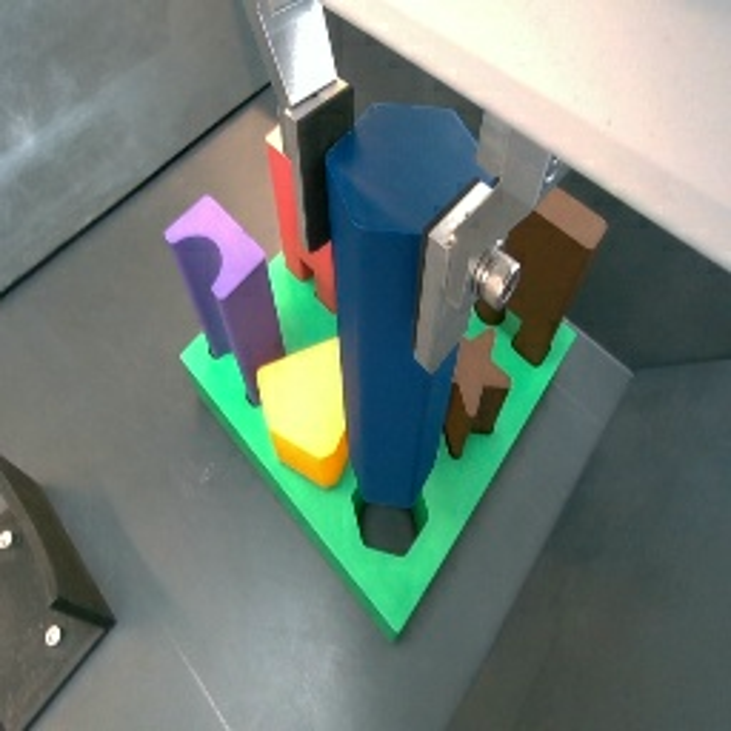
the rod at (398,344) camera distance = 15.0 cm.
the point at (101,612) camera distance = 31.1 cm.
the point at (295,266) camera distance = 37.8 cm.
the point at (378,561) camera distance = 29.4 cm.
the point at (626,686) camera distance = 24.3 cm.
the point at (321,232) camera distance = 15.2 cm.
